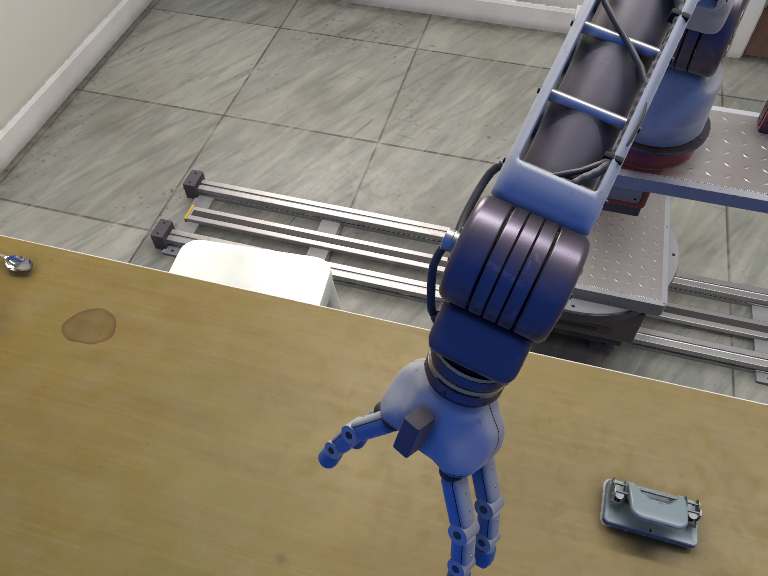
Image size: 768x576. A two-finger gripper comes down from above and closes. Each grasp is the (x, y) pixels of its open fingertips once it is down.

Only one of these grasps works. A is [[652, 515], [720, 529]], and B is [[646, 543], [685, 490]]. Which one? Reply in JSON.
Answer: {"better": "B", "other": "finger_hits_object"}

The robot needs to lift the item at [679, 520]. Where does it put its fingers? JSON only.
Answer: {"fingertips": [[639, 542], [655, 498]]}

